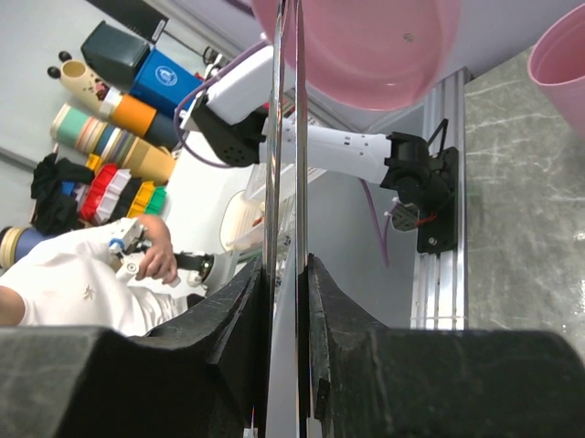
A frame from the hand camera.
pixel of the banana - can't see any banana
